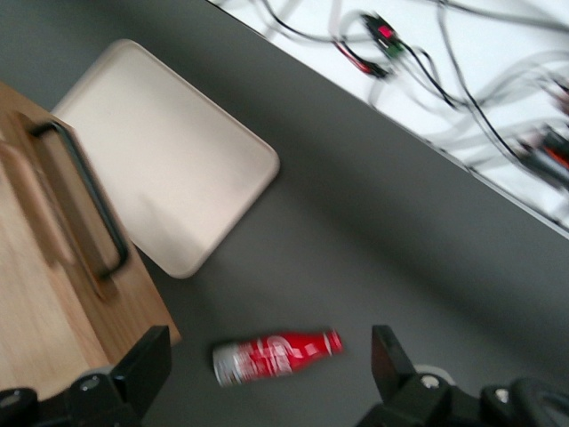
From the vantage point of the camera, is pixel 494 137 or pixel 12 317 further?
pixel 494 137

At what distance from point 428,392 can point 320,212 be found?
18.74 inches

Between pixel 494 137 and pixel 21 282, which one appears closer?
pixel 21 282

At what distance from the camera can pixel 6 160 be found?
0.271m

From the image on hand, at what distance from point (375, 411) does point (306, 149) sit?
0.524 metres

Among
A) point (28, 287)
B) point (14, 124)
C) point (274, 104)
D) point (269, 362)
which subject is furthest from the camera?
point (274, 104)

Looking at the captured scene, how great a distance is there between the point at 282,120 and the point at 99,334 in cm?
44.4

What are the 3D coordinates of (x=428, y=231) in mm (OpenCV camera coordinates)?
(223, 28, 546)

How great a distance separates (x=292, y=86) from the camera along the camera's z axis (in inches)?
23.38

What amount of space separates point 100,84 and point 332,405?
26.73 inches

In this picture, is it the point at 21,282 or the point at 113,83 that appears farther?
the point at 113,83

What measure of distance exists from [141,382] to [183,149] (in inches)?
20.70

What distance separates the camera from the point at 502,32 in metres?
0.574

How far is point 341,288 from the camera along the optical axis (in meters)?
0.545

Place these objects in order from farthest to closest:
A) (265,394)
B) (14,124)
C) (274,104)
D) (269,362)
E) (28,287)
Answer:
(274,104) → (265,394) → (269,362) → (14,124) → (28,287)

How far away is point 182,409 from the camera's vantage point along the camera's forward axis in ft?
1.772

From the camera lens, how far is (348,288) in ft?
1.787

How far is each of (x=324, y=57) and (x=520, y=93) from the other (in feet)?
1.089

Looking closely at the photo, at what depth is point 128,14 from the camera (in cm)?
63.4

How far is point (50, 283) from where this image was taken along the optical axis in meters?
0.245

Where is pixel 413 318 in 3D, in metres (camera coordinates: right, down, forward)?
(0.195, 0.162, 0.531)

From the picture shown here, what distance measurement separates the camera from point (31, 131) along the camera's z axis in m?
0.311

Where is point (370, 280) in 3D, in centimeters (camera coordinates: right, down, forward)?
(13.0, 10.6, 54.3)
